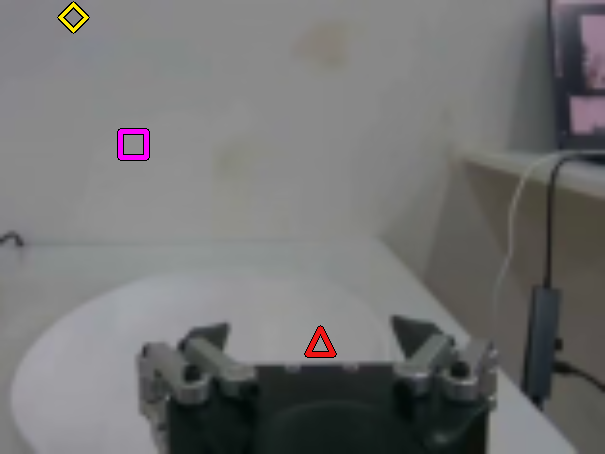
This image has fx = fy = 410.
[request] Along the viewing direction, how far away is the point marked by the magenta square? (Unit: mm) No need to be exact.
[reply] Maybe 645mm.
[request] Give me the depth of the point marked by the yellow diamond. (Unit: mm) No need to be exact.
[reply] Its depth is about 612mm.
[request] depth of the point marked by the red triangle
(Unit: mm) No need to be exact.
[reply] 399mm or so.
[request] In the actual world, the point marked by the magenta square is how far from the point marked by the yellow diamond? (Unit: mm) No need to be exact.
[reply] approx 206mm
